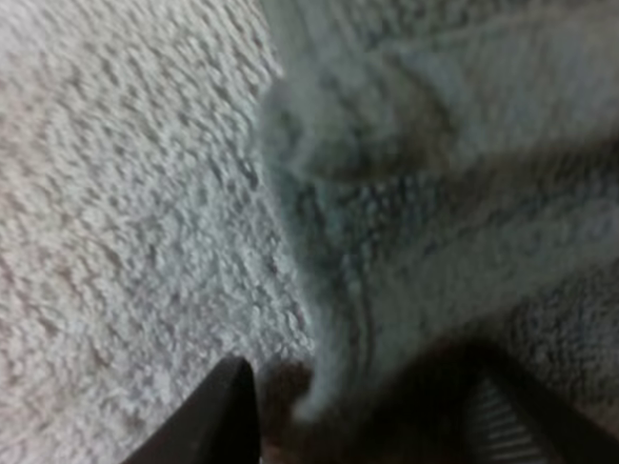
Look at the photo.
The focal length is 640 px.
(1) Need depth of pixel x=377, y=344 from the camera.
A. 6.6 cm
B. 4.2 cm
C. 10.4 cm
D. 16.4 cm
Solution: C
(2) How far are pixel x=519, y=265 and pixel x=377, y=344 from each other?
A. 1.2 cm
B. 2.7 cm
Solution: B
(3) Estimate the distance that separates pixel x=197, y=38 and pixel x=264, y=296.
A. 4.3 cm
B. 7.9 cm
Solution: A
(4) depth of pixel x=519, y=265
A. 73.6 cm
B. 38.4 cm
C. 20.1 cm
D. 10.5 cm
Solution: D
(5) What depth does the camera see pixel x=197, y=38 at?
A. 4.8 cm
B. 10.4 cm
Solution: B
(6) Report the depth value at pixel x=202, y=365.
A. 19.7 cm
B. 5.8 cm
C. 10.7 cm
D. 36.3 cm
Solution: C
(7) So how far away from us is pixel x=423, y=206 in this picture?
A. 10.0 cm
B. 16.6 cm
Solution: A
